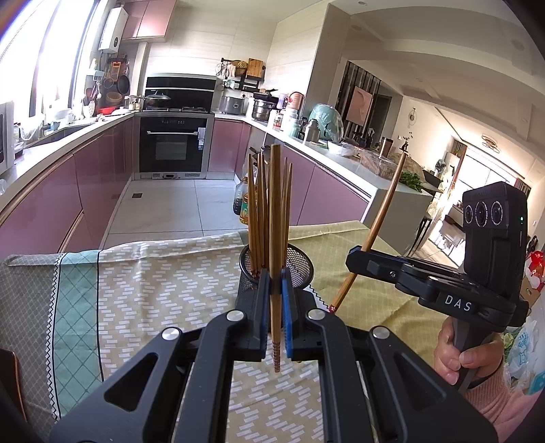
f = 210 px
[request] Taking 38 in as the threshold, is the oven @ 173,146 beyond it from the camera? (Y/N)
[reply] Y.
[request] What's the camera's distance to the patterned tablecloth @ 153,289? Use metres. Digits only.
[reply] 0.262
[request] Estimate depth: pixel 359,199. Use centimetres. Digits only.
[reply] 81.4
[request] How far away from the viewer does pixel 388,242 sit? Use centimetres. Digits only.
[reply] 96.6
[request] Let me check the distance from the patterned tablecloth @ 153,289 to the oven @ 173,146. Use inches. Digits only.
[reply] 87.5
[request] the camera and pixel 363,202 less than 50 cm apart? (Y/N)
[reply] N.
